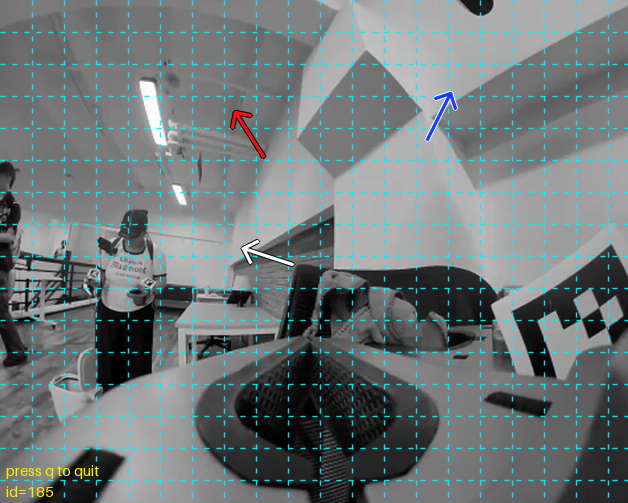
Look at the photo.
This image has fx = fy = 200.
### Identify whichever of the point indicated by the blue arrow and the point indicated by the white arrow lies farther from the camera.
The point indicated by the white arrow, I'd say.

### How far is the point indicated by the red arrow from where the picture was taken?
Estimated at 7 feet.

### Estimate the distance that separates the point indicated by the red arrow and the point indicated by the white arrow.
Roughly 7 feet in a straight line.

